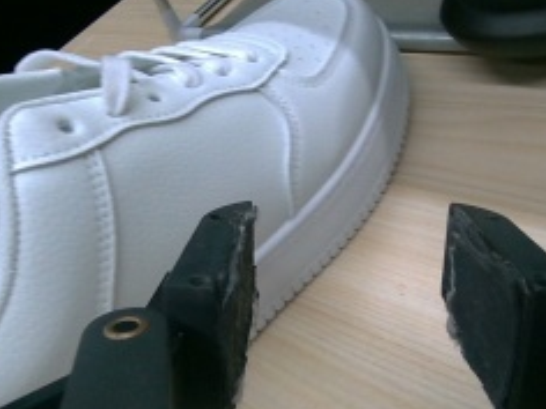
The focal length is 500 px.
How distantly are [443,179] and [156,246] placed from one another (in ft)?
0.407

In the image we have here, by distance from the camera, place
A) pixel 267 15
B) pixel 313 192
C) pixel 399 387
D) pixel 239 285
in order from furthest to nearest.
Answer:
pixel 267 15 → pixel 313 192 → pixel 399 387 → pixel 239 285

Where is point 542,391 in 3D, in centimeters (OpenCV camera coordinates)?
(4.0, 2.8, 7.1)

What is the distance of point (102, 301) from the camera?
0.449 feet

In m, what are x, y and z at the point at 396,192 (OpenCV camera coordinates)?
(0.053, -0.005, 0.213)

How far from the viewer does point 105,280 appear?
0.450 feet

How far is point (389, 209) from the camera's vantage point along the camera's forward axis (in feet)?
0.685

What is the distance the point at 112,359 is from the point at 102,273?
78 millimetres

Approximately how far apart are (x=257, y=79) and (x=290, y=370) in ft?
0.344

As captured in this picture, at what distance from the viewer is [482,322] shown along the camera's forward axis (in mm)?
81

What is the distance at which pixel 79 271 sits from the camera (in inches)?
5.23

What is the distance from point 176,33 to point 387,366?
315 mm

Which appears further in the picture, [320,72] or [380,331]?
[320,72]

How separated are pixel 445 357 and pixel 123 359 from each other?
0.124 metres

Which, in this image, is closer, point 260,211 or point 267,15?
point 260,211

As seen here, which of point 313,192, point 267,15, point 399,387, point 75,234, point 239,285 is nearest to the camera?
point 239,285

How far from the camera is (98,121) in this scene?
0.145 metres

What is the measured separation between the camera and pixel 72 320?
5.22 inches

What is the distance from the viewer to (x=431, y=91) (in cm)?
25.0

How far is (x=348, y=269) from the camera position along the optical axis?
0.196 m

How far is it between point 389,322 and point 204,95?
0.100m

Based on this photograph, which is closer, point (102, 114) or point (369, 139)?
point (102, 114)

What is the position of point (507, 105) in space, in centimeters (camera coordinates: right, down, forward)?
(10.7, -4.5, 22.2)
